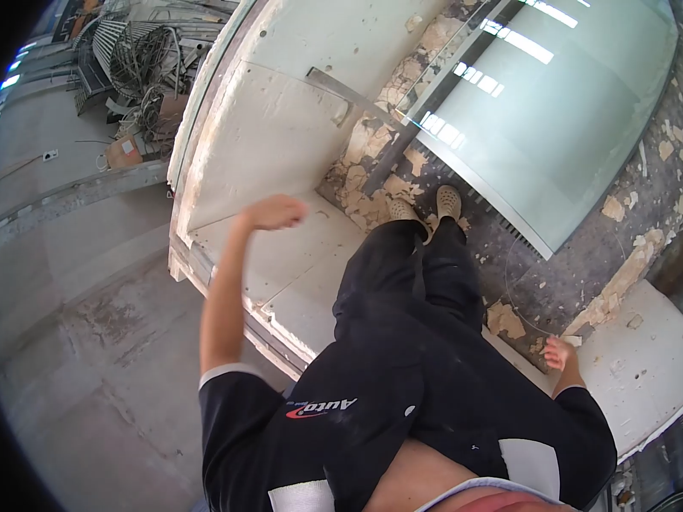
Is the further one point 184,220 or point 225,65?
point 184,220

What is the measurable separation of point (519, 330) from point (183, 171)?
5.996 ft

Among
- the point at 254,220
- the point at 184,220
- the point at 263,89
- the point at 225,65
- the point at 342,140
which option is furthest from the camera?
the point at 342,140

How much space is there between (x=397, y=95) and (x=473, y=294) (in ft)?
3.782

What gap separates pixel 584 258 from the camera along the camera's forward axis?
1.011m

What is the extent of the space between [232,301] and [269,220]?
150 mm

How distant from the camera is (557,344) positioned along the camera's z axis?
53.5cm

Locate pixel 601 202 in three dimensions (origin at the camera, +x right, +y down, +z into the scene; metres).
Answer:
(1.389, -0.282, 0.861)

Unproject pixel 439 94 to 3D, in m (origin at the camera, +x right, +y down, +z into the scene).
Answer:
(0.386, -0.666, 0.874)

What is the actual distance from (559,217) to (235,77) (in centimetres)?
192.7

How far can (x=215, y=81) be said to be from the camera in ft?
1.748

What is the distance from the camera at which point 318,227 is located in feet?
4.020

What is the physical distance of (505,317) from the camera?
1.295 meters

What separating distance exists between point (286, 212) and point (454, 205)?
3.263 ft

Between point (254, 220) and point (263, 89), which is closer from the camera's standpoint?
point (254, 220)

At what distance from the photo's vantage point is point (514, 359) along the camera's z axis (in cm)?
123.0

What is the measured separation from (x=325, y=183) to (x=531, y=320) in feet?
4.925

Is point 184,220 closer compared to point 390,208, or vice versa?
point 184,220

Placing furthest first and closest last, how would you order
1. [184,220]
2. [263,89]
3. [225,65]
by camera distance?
[184,220] > [263,89] > [225,65]

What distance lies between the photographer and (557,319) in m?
1.188

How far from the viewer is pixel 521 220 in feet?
2.807

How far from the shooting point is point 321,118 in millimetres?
974

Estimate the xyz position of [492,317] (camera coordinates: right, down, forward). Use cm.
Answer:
(87.3, 37.1, 132.8)
